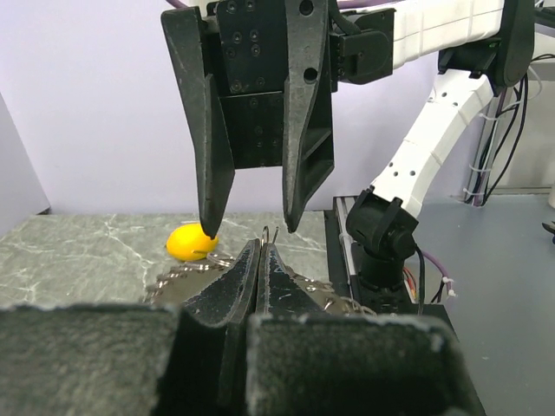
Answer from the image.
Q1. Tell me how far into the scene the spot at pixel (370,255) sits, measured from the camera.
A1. The spot at pixel (370,255) sits 48.8 centimetres from the camera.

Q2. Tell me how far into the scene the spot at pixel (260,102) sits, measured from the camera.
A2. The spot at pixel (260,102) sits 20.7 centimetres from the camera.

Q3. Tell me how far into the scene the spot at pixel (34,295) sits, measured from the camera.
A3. The spot at pixel (34,295) sits 56.2 centimetres from the camera.

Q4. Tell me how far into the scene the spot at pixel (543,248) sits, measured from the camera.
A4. The spot at pixel (543,248) sits 58.4 centimetres from the camera.

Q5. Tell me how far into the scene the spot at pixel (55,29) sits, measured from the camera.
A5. The spot at pixel (55,29) sits 65.1 centimetres from the camera.

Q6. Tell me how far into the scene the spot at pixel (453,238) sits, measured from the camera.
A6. The spot at pixel (453,238) sits 62.4 centimetres from the camera.

